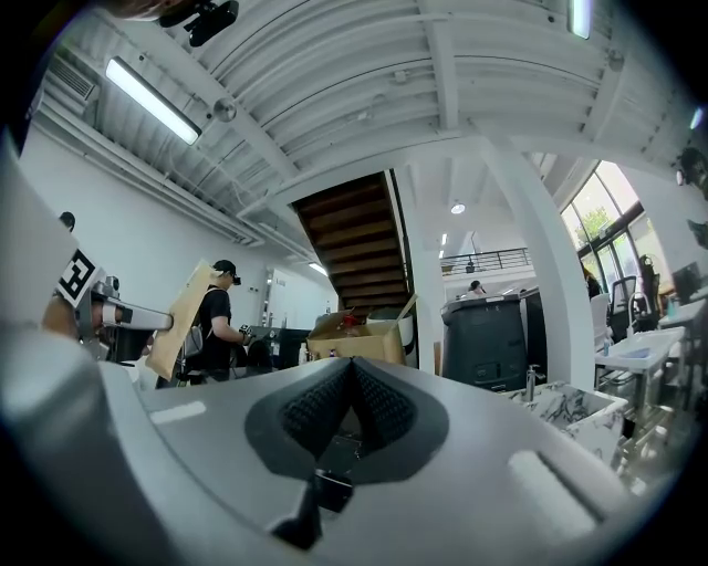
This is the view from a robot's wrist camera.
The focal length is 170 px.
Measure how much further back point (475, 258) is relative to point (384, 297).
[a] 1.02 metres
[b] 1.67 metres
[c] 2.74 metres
c
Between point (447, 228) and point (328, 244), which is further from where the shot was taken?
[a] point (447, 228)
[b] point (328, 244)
a
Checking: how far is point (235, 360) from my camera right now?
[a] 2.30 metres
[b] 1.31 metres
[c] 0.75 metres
b
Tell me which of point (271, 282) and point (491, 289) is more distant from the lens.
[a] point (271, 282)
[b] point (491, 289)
b
